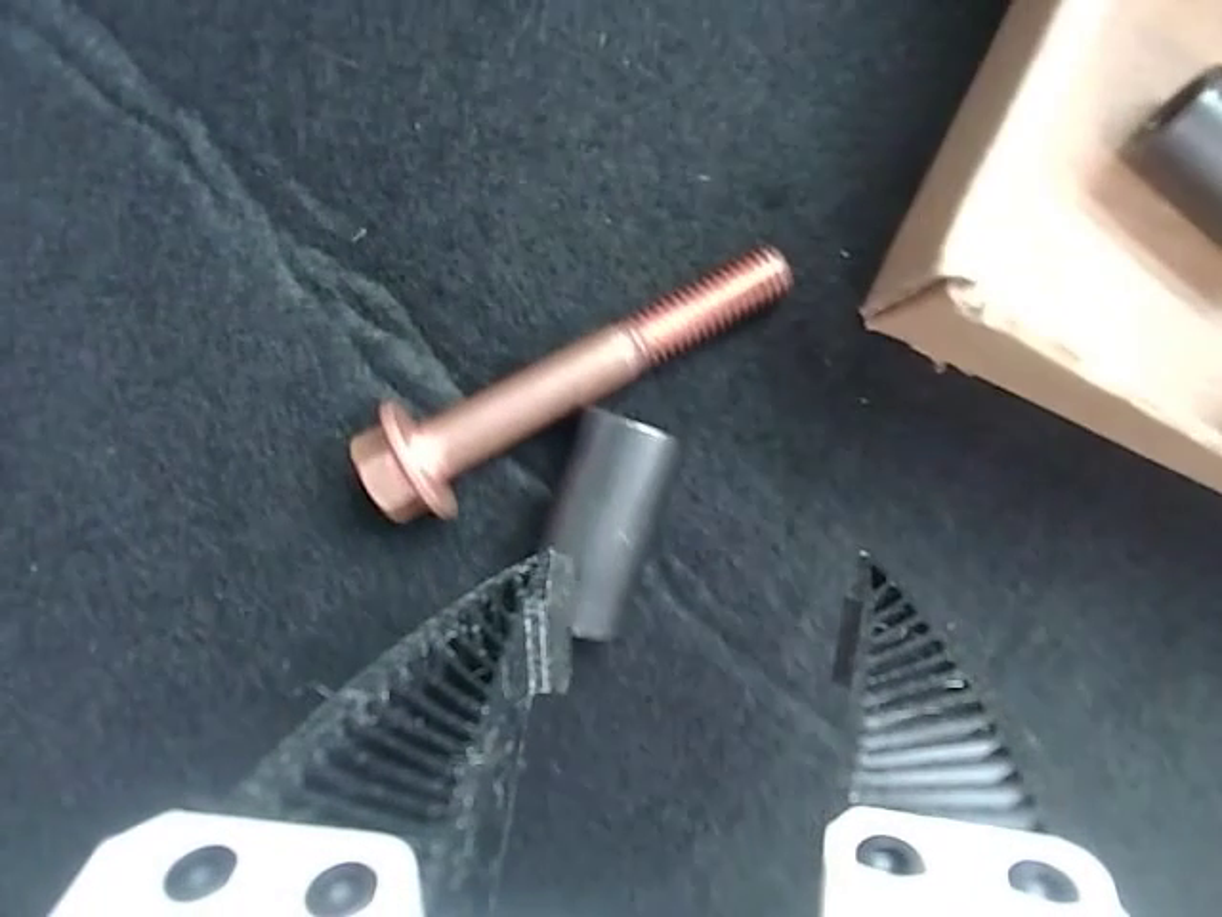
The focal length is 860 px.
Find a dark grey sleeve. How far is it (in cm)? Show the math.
Pixel: (617, 518)
Edges: (569, 621), (634, 421)
Span in pixels = sqrt((634 - 569)**2 + (621 - 421)**2) = 210 px
True span ~ 3.1 cm
Distance from the camera = focal length * true span / span in pixels = 860 * 3.1 / 210 = 12.7 cm
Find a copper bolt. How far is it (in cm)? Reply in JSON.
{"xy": [571, 392], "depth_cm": 13.6}
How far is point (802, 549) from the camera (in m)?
0.146
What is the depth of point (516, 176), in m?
0.142
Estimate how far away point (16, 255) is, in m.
0.142
